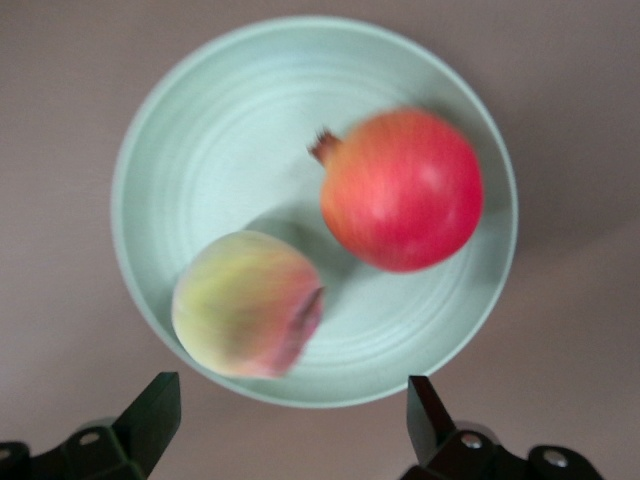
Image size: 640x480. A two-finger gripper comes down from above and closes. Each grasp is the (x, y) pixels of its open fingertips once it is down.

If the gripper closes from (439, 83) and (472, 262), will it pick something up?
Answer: No

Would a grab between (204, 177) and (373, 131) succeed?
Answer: No

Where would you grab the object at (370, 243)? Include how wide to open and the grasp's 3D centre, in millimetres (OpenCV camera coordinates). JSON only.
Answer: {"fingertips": [[328, 250], [472, 127]], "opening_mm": 90, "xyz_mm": [36, -24, 189]}

